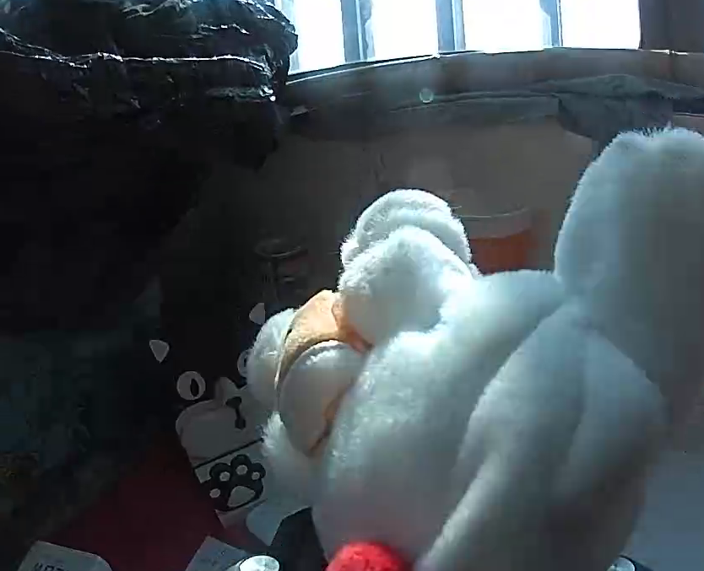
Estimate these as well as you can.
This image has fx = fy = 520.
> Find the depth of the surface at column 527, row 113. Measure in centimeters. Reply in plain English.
That's 39.7 centimeters.
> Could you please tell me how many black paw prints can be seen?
One paw print
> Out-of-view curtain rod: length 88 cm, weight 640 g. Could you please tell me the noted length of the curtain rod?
88 cm
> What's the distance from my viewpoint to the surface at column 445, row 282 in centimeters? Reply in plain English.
That's 7.7 centimeters.
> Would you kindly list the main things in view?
White plush toy, black plastic, dark can, paw print, window
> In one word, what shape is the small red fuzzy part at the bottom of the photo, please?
Round
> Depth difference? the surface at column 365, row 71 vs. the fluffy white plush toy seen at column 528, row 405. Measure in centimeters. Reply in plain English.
The gap is 42.6 centimeters.
